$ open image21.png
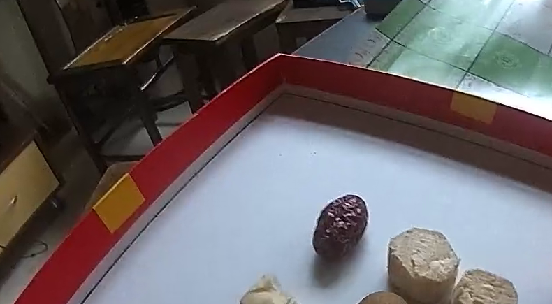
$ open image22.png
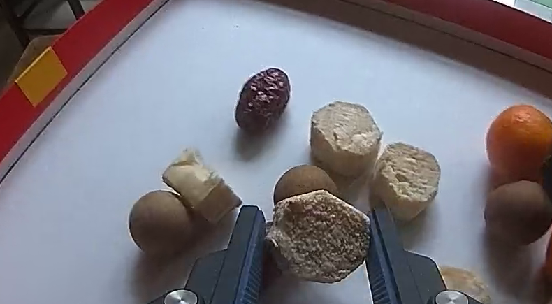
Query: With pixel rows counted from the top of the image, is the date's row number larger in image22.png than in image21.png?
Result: no
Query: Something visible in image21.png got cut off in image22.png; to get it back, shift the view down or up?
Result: up
